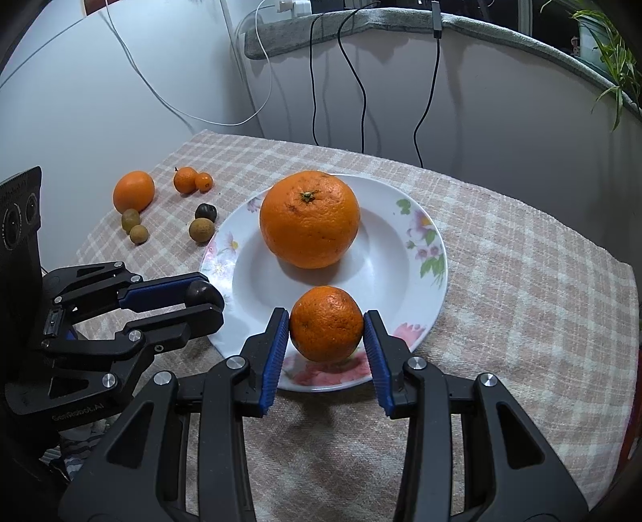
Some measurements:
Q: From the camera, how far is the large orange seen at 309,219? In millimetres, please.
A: 152 mm
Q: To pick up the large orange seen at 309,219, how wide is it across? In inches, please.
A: 2.7 in
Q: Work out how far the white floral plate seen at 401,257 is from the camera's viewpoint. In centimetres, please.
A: 17.2 cm
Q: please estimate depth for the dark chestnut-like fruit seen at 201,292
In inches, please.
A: 4.7 in
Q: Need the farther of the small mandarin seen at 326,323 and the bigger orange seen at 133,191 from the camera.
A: the bigger orange
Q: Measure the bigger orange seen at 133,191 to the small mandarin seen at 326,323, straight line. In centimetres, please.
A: 34.8 cm
